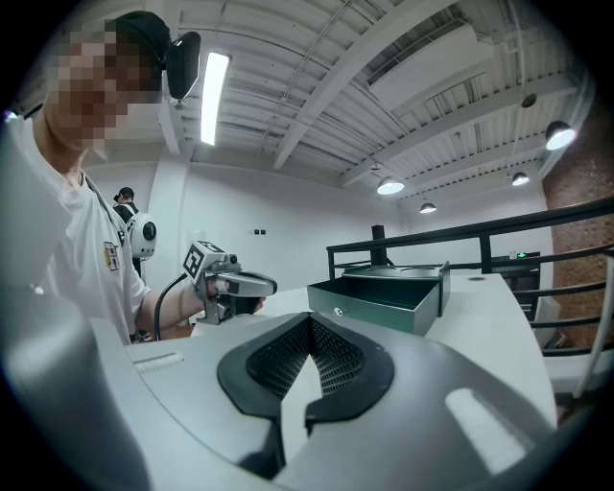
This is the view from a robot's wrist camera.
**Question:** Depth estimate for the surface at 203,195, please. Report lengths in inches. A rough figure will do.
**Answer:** 86 inches

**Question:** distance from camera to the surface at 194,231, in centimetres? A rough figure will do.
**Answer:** 209 centimetres

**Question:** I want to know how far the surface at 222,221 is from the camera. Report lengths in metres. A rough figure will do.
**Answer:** 2.33 metres

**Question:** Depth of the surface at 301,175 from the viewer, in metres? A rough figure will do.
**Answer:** 3.14 metres

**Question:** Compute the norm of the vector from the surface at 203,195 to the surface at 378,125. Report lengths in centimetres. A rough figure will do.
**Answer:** 338 centimetres

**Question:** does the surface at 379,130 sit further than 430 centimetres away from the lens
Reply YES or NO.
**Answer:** NO

